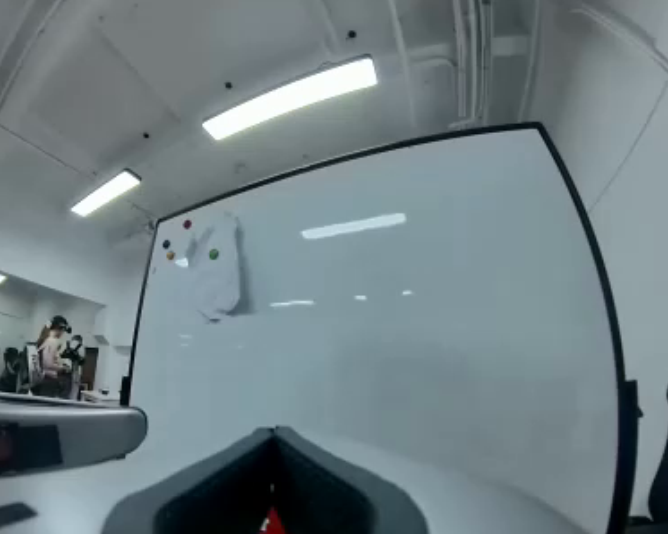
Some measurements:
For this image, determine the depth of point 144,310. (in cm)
74 centimetres
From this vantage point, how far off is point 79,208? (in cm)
219 centimetres
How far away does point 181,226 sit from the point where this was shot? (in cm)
81 centimetres
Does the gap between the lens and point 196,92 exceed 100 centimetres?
yes
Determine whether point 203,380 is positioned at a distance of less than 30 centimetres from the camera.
no
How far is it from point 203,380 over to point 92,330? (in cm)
448 centimetres
